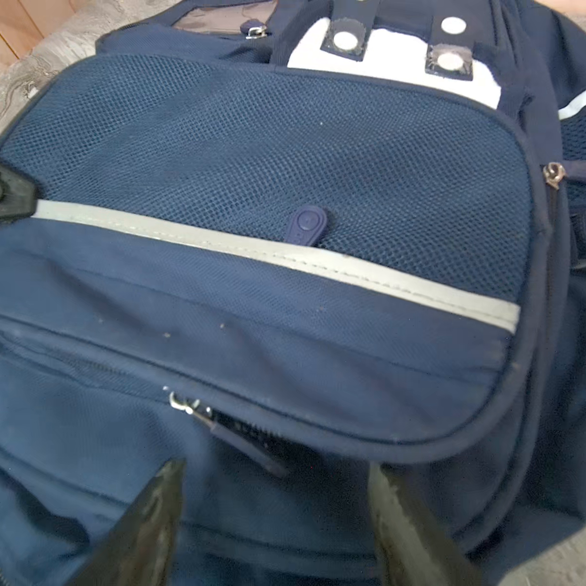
(1) Euclidean distance, fingertips → the bag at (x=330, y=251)?
Solution: ~6.9 centimeters.
